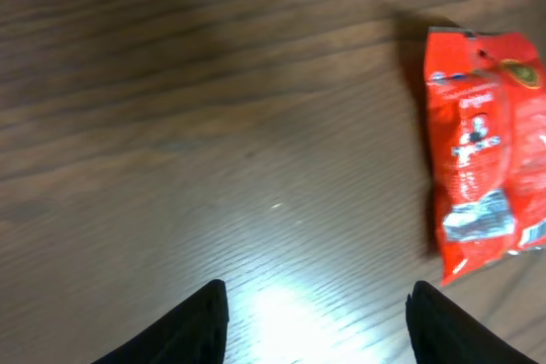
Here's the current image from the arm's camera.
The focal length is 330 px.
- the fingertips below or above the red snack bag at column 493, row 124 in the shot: Below.
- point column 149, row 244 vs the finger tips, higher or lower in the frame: Higher.
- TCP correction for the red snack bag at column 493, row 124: Right: 11 cm and up: 2 cm.
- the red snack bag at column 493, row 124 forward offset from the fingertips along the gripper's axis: 12 cm.
